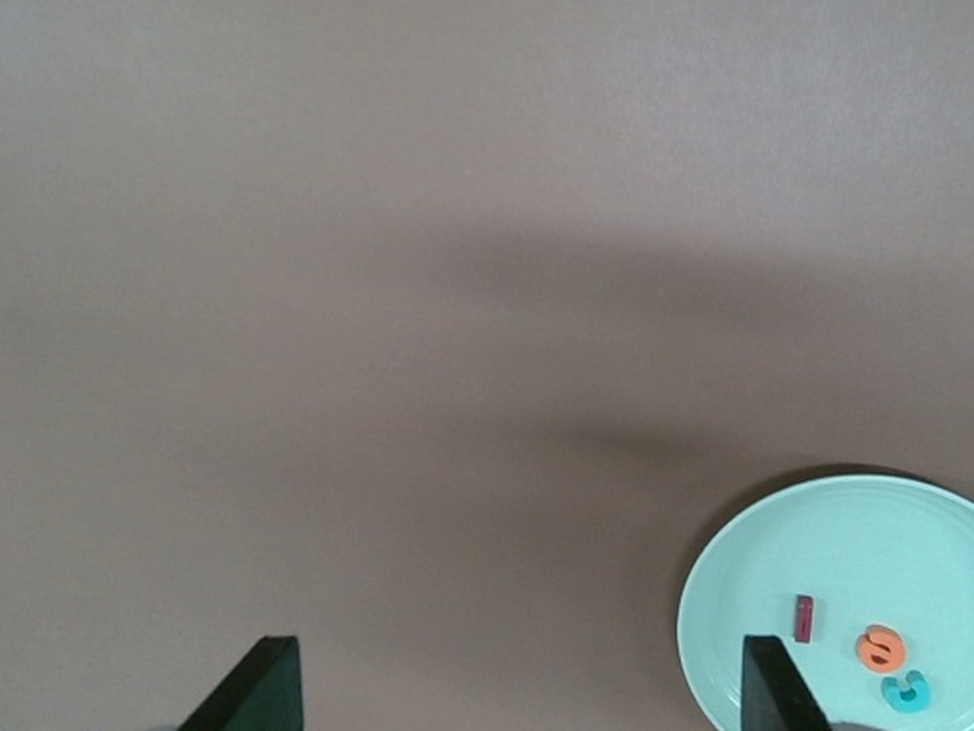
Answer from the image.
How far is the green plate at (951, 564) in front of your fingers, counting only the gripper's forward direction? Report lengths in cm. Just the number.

23

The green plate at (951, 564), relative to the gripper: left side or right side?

right

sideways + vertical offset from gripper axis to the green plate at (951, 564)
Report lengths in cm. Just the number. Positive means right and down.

[22, 6]

